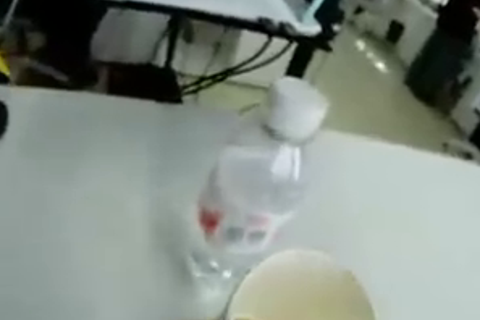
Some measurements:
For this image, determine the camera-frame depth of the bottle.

In this image, the depth of the bottle is roughly 190 millimeters.

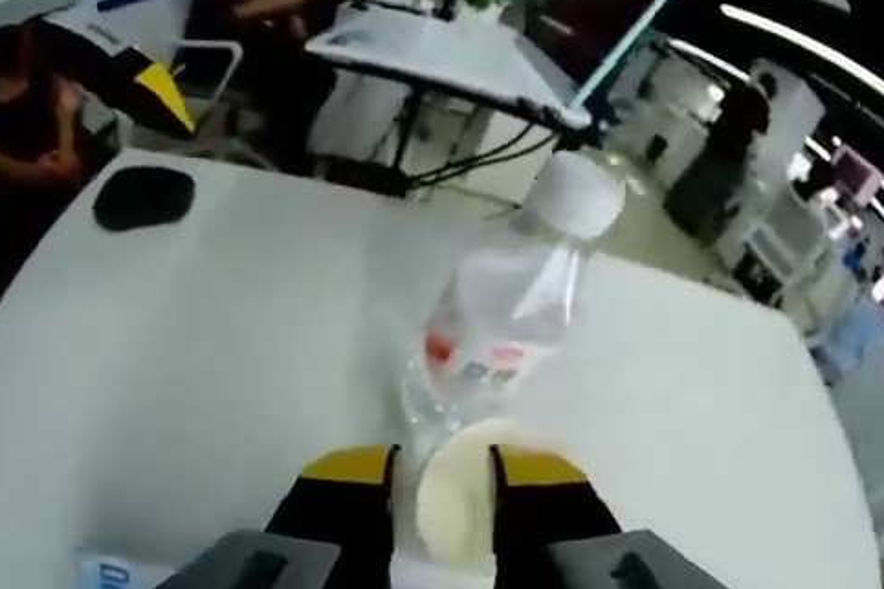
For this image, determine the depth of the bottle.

In this image, the depth of the bottle is roughly 149 millimeters.

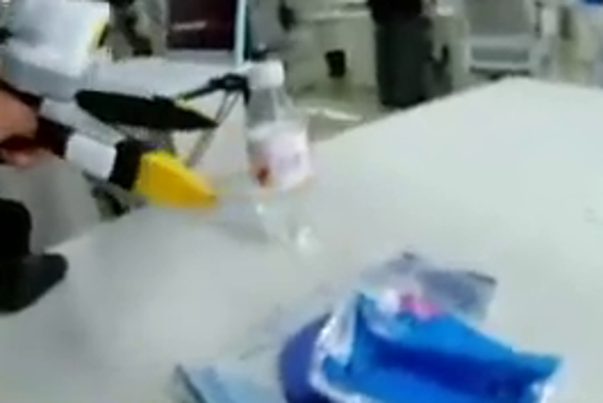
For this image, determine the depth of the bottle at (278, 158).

In this image, the depth of the bottle at (278, 158) is roughly 438 millimeters.

